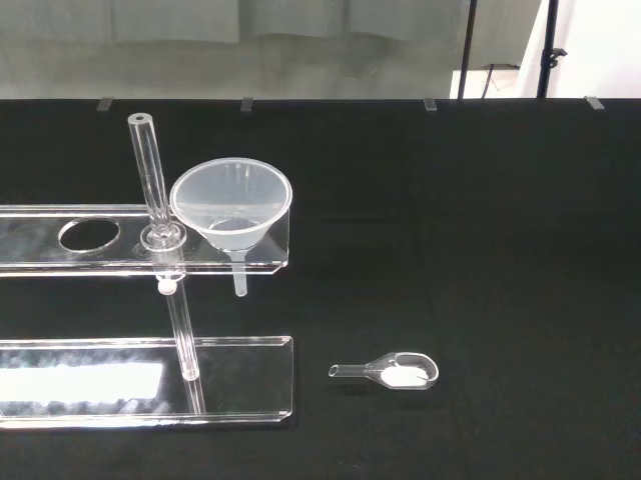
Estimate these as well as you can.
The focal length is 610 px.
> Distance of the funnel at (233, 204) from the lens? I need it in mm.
approx. 501 mm
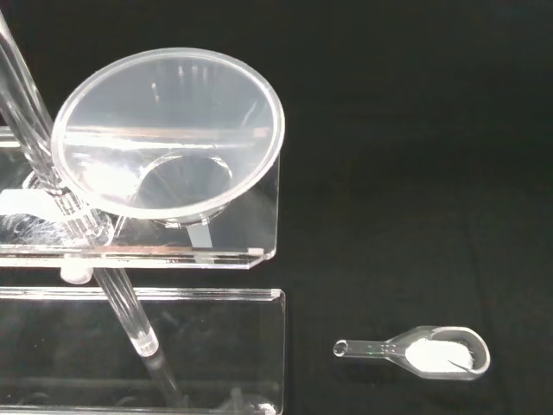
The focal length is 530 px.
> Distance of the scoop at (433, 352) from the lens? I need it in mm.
approx. 373 mm
